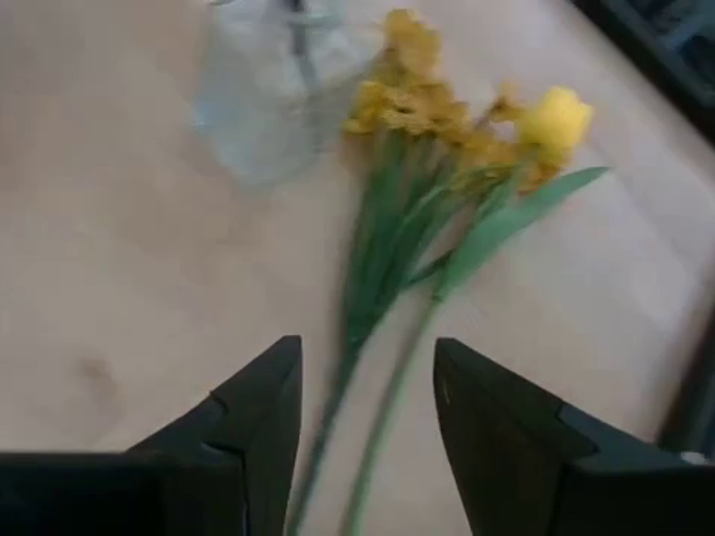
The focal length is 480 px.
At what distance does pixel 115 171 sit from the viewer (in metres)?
0.22

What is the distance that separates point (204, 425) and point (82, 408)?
0.15 meters

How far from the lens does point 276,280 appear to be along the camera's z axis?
23.4cm

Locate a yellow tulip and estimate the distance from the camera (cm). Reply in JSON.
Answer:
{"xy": [557, 119], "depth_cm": 29.1}

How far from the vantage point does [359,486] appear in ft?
0.70

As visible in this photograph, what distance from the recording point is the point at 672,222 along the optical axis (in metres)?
0.38

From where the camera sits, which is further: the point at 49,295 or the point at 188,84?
the point at 188,84

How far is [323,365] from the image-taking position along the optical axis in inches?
8.96

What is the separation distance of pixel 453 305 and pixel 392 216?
60mm

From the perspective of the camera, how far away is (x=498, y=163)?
29.6cm

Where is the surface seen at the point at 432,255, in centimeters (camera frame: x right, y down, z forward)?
(4.2, -0.7, 27.4)

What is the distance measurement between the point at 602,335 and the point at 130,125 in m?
0.30

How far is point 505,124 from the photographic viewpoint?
345 millimetres

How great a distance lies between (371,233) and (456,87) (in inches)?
5.99

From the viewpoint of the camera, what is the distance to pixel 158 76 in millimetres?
248

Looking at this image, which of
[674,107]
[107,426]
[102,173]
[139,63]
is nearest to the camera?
[107,426]

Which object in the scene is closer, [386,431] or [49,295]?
[49,295]

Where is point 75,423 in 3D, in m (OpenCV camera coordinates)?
(-0.110, 0.061, 0.178)
